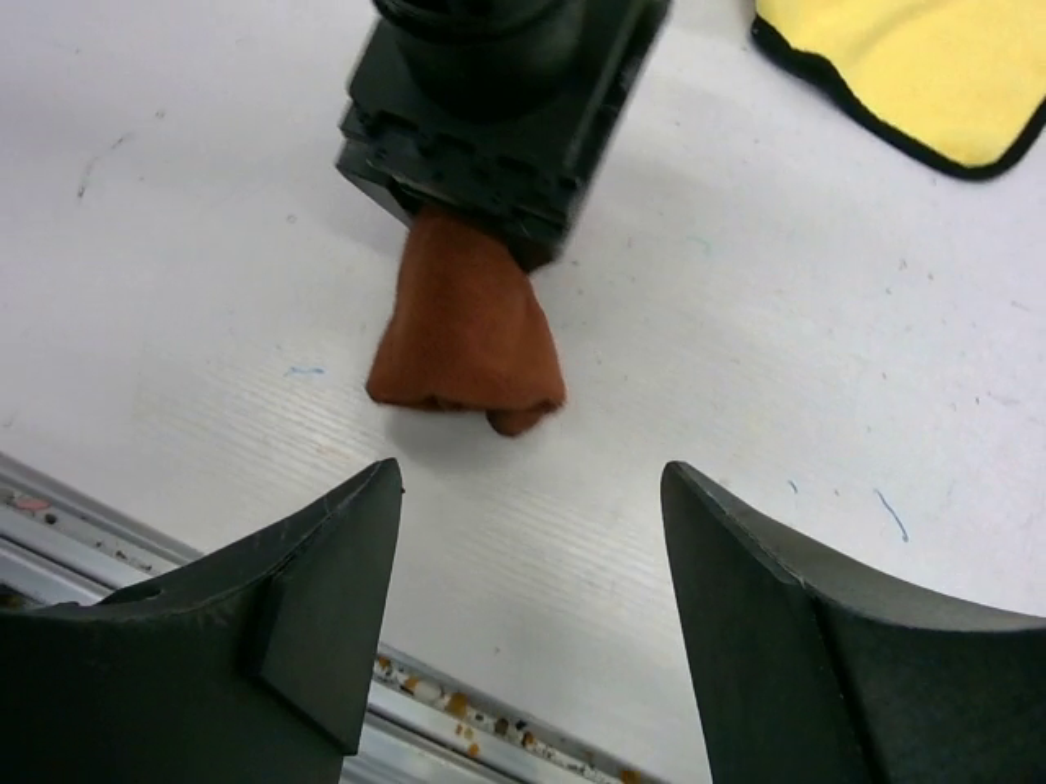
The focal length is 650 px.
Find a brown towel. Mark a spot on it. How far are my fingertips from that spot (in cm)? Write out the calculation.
Where the fingertips would meet: pixel (530, 479), depth ~ 14.9 cm
Brown towel: pixel (466, 343), depth ~ 21.9 cm
Forward = object depth - fingertip depth = 21.9 - 14.9 = 7.0 cm
Right of the fingertips ~ -2.2 cm
Down from the fingertips ~ -3.8 cm
Straight-line distance = sqrt(forward**2 + right**2 + down**2) = sqrt(7.0**2 + (-2.2)**2 + (-3.8)**2) = 8.3 cm
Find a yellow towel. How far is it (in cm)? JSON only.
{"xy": [942, 77], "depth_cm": 38.0}
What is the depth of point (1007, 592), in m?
0.267
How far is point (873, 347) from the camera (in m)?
0.307
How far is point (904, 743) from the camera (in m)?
0.057
